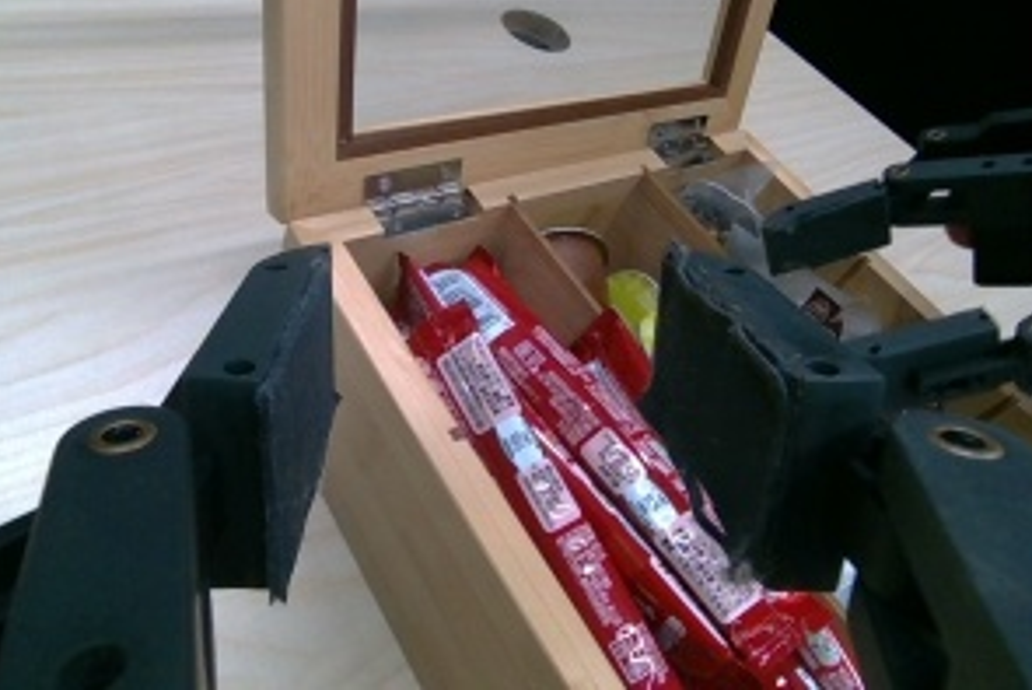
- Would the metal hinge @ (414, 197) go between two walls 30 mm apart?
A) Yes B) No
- A
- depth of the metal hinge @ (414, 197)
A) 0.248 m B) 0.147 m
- A
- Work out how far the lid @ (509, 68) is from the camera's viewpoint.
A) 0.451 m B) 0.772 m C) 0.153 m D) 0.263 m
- D
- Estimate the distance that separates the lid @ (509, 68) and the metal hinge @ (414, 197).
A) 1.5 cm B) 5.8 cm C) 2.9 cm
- B
